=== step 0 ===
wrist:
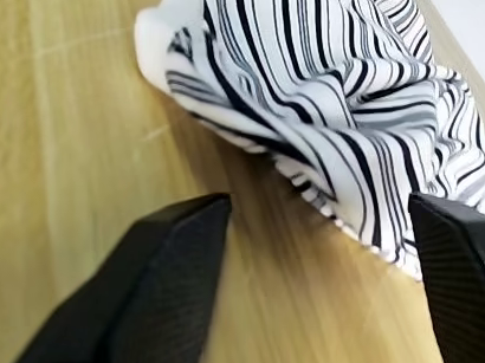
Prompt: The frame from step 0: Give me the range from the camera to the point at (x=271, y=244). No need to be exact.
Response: 117 millimeters

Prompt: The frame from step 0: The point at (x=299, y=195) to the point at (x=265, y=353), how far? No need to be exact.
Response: 51 millimeters

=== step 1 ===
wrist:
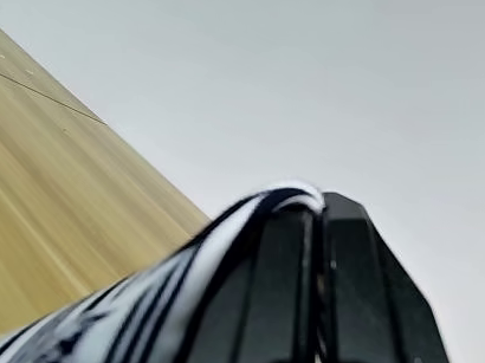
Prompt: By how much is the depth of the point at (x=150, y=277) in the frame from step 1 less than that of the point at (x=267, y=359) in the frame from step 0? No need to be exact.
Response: 27 millimeters

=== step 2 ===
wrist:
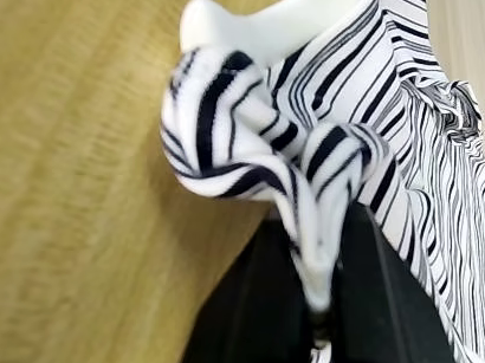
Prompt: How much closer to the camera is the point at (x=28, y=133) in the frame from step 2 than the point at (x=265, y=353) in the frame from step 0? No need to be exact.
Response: 29 millimeters

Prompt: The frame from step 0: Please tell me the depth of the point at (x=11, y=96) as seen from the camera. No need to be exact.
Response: 104 millimeters

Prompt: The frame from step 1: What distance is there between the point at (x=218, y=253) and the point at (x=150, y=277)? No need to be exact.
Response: 17 millimeters

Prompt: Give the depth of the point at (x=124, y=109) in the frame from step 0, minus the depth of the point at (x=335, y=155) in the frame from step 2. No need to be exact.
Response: 38 millimeters

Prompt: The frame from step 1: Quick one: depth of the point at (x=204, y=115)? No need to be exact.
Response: 678 millimeters

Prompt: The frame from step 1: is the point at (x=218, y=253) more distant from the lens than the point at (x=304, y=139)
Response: nope

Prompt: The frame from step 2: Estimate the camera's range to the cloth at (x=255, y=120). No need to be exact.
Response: 81 millimeters

